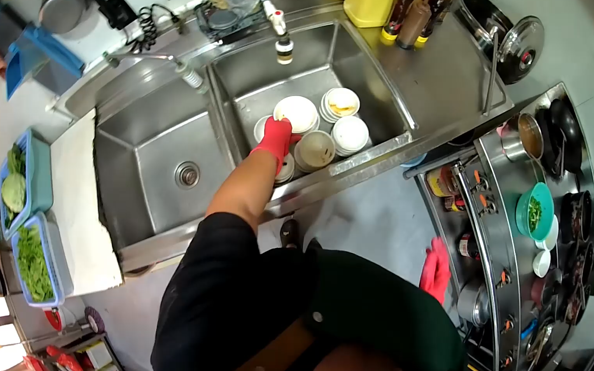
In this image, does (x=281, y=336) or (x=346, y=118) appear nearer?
(x=281, y=336)

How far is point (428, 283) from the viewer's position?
1.367 ft

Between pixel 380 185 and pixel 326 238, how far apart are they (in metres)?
0.459

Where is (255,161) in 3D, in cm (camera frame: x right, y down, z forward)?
(-7.7, -4.4, 43.2)

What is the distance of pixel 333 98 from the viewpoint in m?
0.789

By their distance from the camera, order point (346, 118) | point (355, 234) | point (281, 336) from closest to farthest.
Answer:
point (281, 336) < point (346, 118) < point (355, 234)

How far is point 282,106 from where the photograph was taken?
25.05 inches

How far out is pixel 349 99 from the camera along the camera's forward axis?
78.5 cm

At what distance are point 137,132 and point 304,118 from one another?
0.793 m

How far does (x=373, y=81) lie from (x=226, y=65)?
55.3 cm

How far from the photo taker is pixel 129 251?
55.9cm

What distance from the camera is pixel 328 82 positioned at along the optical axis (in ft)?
3.007

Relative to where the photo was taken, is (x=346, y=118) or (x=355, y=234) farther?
(x=355, y=234)

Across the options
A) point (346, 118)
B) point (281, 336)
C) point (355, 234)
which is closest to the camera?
point (281, 336)

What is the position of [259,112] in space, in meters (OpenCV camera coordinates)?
(-0.148, -0.291, 0.914)

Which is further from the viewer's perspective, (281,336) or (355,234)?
(355,234)

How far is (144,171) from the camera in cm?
87.4

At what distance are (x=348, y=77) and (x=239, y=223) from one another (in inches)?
30.29

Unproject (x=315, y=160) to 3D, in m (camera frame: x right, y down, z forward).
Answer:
(0.058, -0.079, 0.757)

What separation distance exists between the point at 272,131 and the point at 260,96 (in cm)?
44.5

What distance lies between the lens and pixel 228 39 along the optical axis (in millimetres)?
651

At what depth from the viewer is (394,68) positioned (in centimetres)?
67.0

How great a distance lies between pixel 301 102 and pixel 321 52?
441mm
